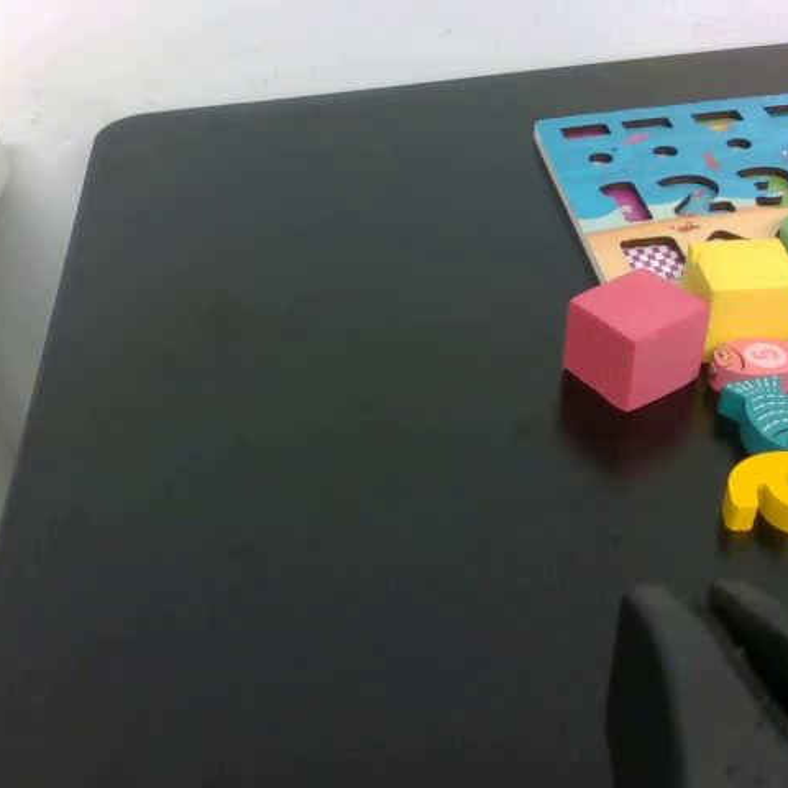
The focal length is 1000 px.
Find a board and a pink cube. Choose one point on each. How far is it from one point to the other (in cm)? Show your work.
Board: at (655, 181), depth ≈ 52.8 cm
Pink cube: at (637, 329), depth ≈ 38.0 cm
Gap in the image plane ≈ 10.6 cm
Depth gap = 52.8 - 38.0 = 14.8 cm
Total distance = sqrt(gap in the image plane^2 + depth gap^2) = sqrt(10.6^2 + 14.8^2) = 18.2 cm
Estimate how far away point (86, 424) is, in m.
0.419
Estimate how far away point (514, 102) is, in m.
0.624
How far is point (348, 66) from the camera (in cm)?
66.1
